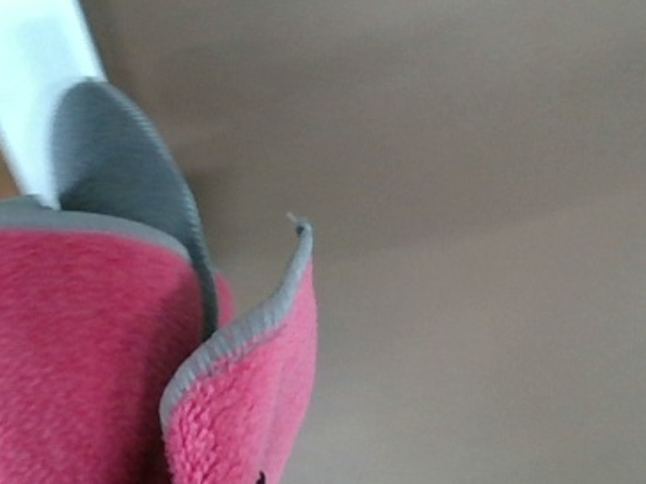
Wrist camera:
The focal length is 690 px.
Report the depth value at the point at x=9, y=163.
About 19 cm
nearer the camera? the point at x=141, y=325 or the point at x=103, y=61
The point at x=141, y=325
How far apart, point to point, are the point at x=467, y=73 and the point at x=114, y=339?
About 22 cm
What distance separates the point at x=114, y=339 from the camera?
About 15 cm
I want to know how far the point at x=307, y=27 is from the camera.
About 28 cm
